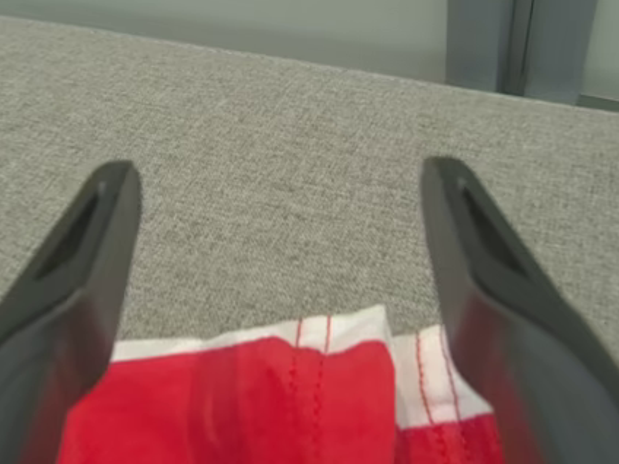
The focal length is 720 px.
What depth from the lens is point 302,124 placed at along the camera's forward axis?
212mm

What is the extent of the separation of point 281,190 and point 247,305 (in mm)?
36

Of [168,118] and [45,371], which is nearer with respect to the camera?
[45,371]

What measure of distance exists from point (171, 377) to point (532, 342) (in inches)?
3.23

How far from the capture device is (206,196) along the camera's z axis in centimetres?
19.5

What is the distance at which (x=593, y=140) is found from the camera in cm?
20.0

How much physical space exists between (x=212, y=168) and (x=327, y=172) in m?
0.032

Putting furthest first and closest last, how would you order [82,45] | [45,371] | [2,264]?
[82,45] > [2,264] > [45,371]

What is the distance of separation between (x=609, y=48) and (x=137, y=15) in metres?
0.387

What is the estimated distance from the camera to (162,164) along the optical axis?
20.4cm

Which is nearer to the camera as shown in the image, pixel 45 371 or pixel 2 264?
pixel 45 371

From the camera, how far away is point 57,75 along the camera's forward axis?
239 millimetres

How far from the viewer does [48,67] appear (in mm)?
242

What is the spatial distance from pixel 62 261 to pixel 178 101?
0.144 m

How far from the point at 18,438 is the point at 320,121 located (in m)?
0.156

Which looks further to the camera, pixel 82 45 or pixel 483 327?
pixel 82 45

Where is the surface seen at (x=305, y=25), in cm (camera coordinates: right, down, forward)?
(-0.1, -16.5, 56.5)

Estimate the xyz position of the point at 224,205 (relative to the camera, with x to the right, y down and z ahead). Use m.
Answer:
(-0.022, -0.007, 0.192)

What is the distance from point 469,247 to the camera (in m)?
0.089

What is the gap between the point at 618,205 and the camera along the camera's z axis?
0.604 ft

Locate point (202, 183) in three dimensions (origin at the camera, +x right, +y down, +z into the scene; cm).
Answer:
(-2.9, -1.4, 19.9)

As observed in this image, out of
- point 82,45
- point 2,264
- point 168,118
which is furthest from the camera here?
point 82,45

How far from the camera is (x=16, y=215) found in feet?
0.641
